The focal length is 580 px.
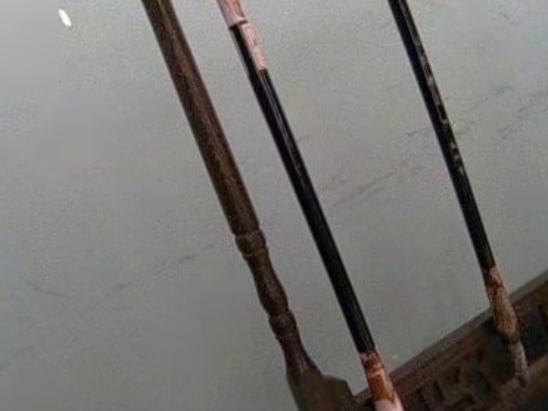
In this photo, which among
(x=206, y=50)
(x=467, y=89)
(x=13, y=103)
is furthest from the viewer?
(x=467, y=89)

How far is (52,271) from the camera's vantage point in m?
0.370

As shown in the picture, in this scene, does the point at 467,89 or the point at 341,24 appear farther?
the point at 467,89

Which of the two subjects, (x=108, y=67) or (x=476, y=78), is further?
(x=476, y=78)

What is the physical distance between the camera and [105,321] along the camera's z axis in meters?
0.383

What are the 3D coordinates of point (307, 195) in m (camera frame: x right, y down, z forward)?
(0.014, -0.004, 0.249)

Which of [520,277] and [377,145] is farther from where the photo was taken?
[520,277]

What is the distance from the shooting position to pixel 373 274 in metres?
0.456

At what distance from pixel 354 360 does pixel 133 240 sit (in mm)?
196

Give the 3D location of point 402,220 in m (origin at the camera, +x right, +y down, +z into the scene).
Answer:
(0.102, 0.012, 0.464)

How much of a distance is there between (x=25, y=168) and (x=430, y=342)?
1.108 feet

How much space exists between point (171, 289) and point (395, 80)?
23.3 centimetres

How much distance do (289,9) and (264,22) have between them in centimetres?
2.2

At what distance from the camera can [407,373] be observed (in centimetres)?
28.4

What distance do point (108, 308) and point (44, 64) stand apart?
163 millimetres

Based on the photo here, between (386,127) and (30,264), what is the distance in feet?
0.911

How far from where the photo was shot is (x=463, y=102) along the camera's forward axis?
0.482 metres

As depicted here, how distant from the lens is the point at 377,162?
17.89 inches

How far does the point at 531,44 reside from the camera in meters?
0.505

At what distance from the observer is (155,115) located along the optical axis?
15.45 inches

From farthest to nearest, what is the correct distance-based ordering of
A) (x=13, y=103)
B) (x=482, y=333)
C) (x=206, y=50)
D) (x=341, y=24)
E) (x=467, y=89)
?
1. (x=467, y=89)
2. (x=341, y=24)
3. (x=206, y=50)
4. (x=13, y=103)
5. (x=482, y=333)

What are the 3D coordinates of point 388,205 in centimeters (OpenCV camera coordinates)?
(8.9, 0.1, 45.9)

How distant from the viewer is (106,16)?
0.379 meters
